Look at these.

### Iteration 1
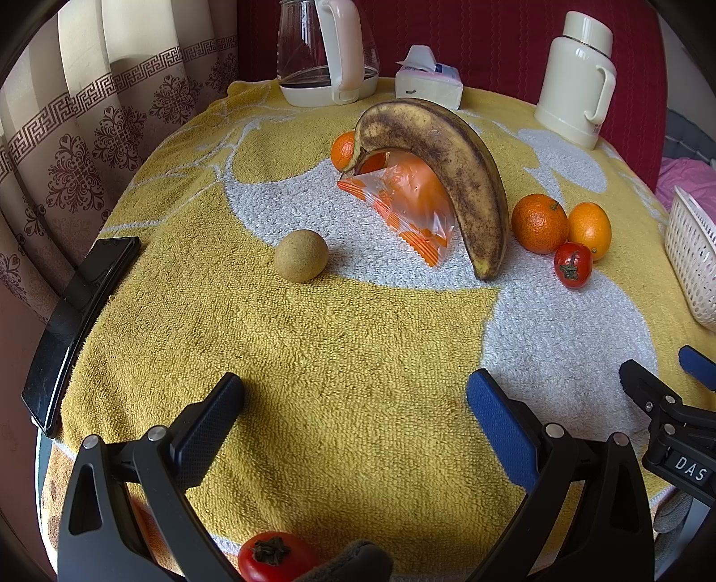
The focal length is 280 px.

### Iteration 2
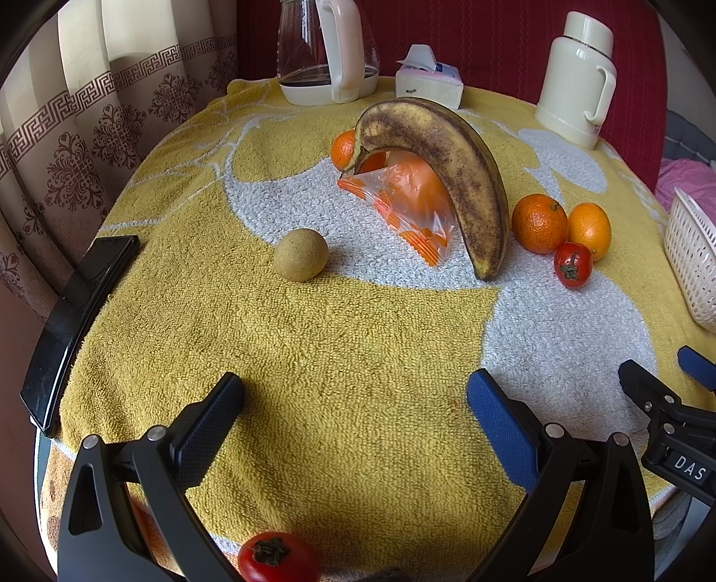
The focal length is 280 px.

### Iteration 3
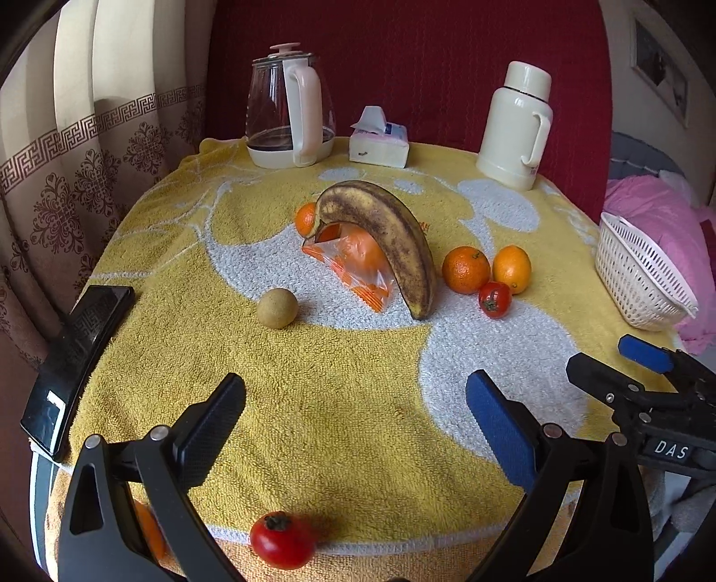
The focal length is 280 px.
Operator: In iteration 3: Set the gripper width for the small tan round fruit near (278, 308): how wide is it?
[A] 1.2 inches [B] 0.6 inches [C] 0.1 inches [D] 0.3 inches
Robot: A
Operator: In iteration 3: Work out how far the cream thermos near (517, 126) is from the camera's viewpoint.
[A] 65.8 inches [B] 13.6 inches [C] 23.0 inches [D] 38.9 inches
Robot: B
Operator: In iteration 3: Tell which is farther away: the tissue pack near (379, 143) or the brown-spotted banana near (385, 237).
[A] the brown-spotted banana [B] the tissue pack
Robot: B
